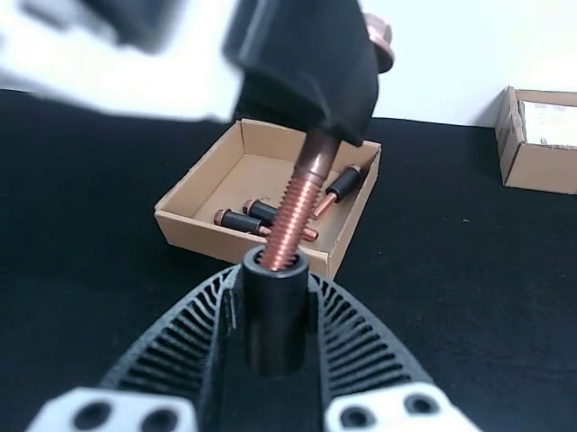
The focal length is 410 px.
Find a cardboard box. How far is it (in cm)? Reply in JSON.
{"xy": [247, 166], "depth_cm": 45.4}
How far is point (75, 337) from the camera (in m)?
0.316
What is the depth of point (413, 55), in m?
0.447
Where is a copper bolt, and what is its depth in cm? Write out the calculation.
Location: (319, 148)
Opposite edges: (271, 270), (326, 132)
Size in the image = sqrt((326 - 271)^2 + (270 - 132)^2) = 149 px
Actual size: about 4.2 cm
Depth = focal length * actual size / size in the image = 410 * 4.2 / 149 = 11.6 cm
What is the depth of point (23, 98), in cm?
64.1
